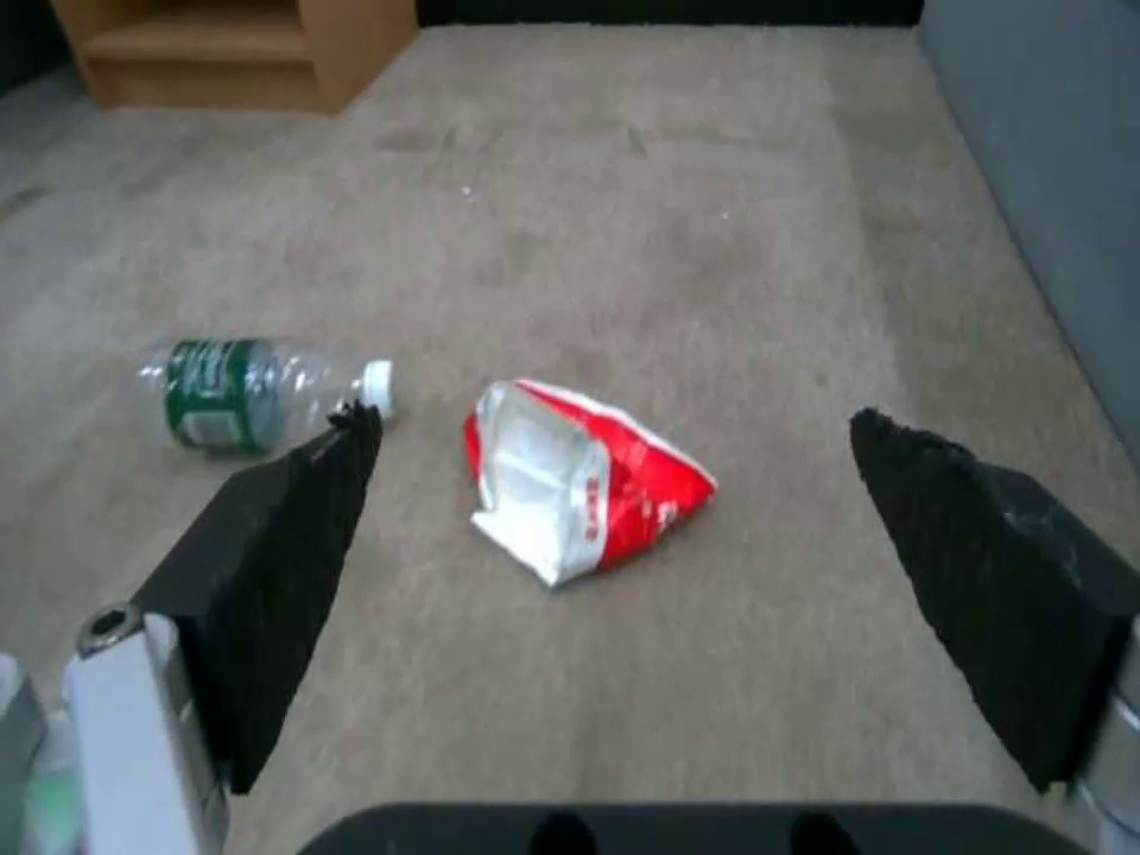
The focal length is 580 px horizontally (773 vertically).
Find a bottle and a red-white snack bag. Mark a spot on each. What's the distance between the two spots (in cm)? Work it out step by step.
Bottle: at (255, 386), depth ≈ 39.2 cm
Red-white snack bag: at (583, 481), depth ≈ 33.2 cm
Difference across the image ≈ 22.6 cm
Depth difference = 39.2 - 33.2 = 6.0 cm
Straight-line distance = sqrt(difference across the image^2 + depth difference^2) = sqrt(22.6^2 + 6.0^2) = 23.4 cm
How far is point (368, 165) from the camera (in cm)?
71.1
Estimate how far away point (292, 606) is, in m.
0.090
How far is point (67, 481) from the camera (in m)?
0.420
